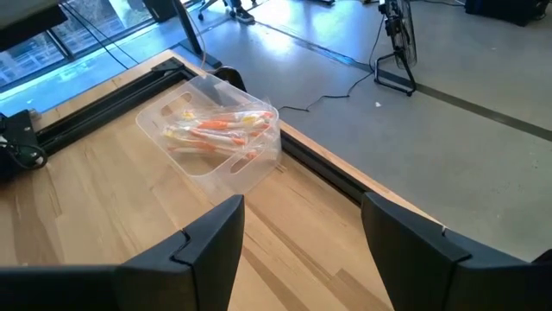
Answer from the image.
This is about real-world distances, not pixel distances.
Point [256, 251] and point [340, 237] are 0.099 metres apart.
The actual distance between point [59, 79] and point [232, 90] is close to 3.214 metres.
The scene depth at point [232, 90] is 0.425 metres.
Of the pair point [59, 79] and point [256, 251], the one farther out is point [59, 79].
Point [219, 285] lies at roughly 0.075 metres from the camera.
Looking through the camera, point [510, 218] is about 1.125 metres away.
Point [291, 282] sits 0.296 metres from the camera.
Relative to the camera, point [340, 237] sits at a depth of 0.319 metres.
